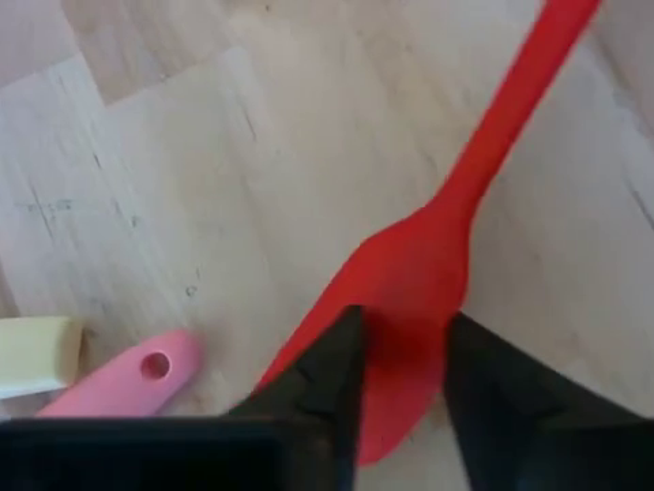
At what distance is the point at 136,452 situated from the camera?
1.45 inches

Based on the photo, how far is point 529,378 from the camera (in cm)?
6.7

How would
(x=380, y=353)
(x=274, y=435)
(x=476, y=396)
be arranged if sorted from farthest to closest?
(x=380, y=353)
(x=476, y=396)
(x=274, y=435)

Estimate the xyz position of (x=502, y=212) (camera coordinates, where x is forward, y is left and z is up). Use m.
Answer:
(0.119, -0.049, 0.009)

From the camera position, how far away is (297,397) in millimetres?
64

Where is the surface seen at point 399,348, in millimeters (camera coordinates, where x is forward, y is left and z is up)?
(111, -19, -26)

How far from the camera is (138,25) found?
13.5cm

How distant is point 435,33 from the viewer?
127 mm

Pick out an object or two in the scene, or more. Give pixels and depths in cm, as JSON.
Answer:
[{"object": "red spatula", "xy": [421, 278], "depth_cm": 11.1}]

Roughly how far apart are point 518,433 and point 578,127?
0.306 ft

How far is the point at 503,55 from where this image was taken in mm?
126

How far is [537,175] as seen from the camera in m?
0.118

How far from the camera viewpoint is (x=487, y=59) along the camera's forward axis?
0.126 metres

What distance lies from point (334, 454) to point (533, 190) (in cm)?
9.2

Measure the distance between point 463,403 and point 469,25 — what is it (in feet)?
0.347

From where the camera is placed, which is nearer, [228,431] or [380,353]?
[228,431]

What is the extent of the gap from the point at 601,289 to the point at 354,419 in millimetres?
82

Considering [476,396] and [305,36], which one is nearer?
[476,396]
